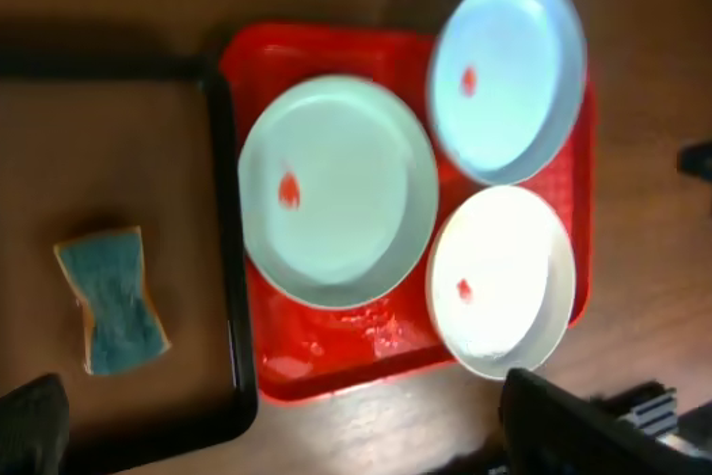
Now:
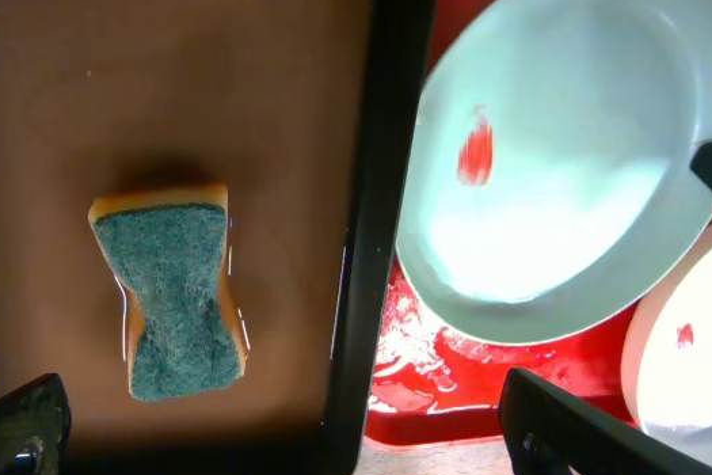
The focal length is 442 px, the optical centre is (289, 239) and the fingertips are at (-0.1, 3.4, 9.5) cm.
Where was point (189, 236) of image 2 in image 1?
[118, 255]
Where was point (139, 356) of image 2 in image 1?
[93, 343]
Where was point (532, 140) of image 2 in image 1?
[320, 177]
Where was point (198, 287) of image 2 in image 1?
[129, 288]
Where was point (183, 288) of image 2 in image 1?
[119, 289]
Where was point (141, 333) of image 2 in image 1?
[94, 326]
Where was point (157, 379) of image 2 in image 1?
[108, 358]
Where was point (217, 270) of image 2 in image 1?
[139, 277]
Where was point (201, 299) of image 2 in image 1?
[131, 297]
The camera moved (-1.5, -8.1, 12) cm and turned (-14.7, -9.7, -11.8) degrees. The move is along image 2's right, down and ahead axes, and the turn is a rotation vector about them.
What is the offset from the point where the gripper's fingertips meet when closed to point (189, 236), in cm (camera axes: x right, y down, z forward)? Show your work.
Same point in image 1: (118, 255)
Lens distortion: small
Without the rotation = (118, 255) rotated by (14.7, 9.7, 11.8) degrees = (207, 115)
Parallax in y = 115 − 236 = -121 px
Pixels from centre = 115 − 239 = -124 px
Depth = (focal length × move down − pixels from centre × move ahead) / parallax = (442 × (-8.1) − (-124) × 12) / (-121) = (-3580.2 − (-1488)) / (-121) = -2092.2 / (-121) = 17.3 cm
Right of the camera = (x − centre x) × depth / focal length = (189 − 289) × 17.3 / 442 = -3.9 cm
Down from the camera = (y − centre y) × depth / focal length = (236 − 239) × 17.3 / 442 = -0.1 cm
Offset = (right, down, depth) − fingertips = (-3.9, -0.1, 17.3) − (-0.1, 3.4, 9.5) = (-3.8, -3.5, 7.8) cm
Between the fingers? no
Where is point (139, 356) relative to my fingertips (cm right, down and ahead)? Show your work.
Same point in image 1: (93, 343)
Lens distortion: small
Without the rotation = (93, 343) rotated by (14.7, 9.7, 11.8) degrees = (175, 194)
Parallax in y = 194 − 356 = -162 px
Pixels from centre = 194 − 239 = -45 px
Depth = (focal length × move down − pixels from centre × move ahead) / parallax = (442 × (-8.1) − (-45) × 12) / (-162) = (-3580.2 − (-540)) / (-162) = -3040.2 / (-162) = 18.8 cm
Right of the camera = (x − centre x) × depth / focal length = (139 − 289) × 18.8 / 442 = -6.4 cm
Down from the camera = (y − centre y) × depth / focal length = (356 − 239) × 18.8 / 442 = 5.0 cm
Offset = (right, down, depth) − fingertips = (-6.4, 5.0, 18.8) − (-0.1, 3.4, 9.5) = (-6.3, 1.6, 9.3) cm
Between the fingers? no
